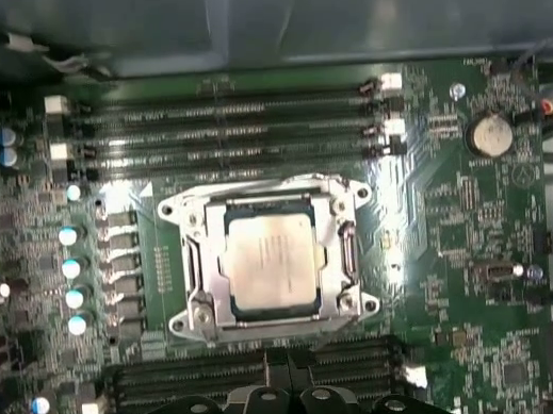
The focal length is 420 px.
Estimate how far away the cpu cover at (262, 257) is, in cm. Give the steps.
Physical size ≈ 8.3 cm
Edge pixels: (182, 265), (356, 249)
Size in pixels = √((356 − 182)² + (265 − 249)²) = 175 px
Depth = focal length × physical size / size in pixels = 420 × 8.3 / 175 = 19.9 cm
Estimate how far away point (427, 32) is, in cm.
17.6
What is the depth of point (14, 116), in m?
0.19
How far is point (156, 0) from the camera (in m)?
0.13
